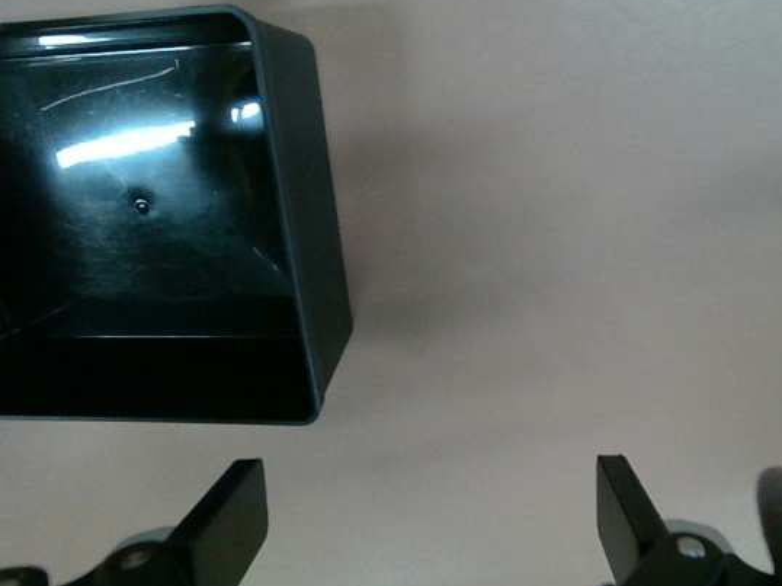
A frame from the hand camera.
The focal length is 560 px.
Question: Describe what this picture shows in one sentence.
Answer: An empty-looking black plastic bin with scratches and light reflections inside sits on a plain pale surface, with two dark gripper fingers at the bottom of the view.

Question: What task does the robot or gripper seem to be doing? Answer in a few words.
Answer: Unclear, perhaps approaching a bin

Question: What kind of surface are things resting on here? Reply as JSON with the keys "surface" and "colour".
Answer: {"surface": "plain, smooth surface", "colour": "pale beige-grey"}

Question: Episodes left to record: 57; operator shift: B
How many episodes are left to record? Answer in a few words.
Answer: 57 episodes

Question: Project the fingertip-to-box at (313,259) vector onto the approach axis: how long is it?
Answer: about 0.176 m

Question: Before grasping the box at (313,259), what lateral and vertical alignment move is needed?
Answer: left by 0.080 m / up by 0.041 m

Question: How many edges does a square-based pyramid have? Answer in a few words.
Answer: Eight edges

